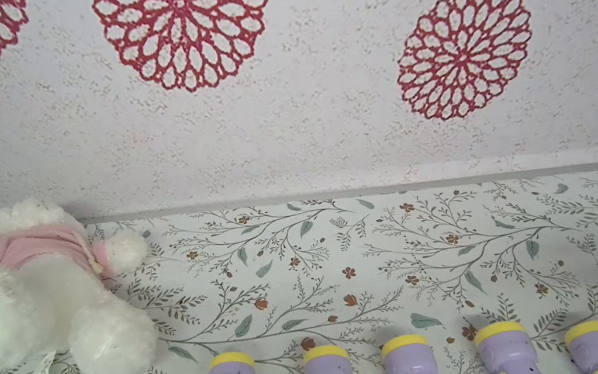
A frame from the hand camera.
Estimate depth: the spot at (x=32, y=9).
45.8 cm

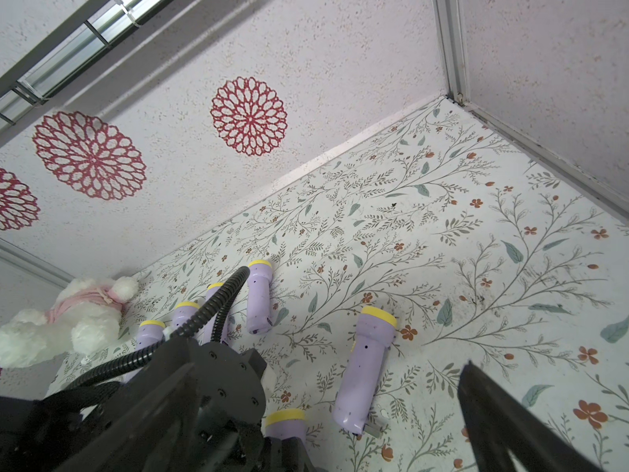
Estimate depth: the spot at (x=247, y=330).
42.1 cm

